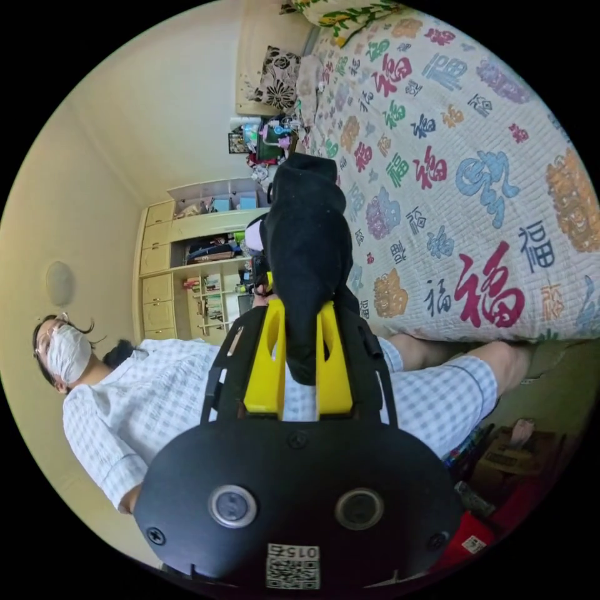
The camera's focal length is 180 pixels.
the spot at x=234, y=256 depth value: 2.24 m
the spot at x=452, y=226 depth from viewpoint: 0.28 m
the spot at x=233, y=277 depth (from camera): 2.52 m
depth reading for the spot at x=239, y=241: 2.25 m
